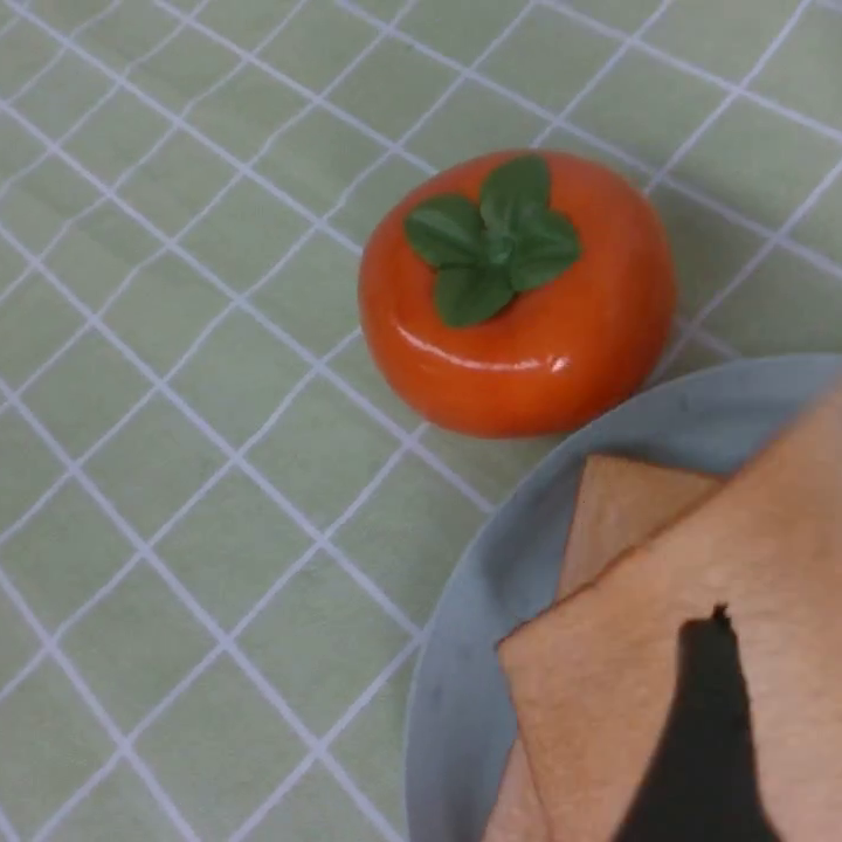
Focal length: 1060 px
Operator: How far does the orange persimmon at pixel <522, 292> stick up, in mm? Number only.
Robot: 61
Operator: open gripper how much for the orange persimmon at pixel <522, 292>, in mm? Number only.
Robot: 85
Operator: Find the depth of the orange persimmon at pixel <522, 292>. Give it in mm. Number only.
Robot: 271
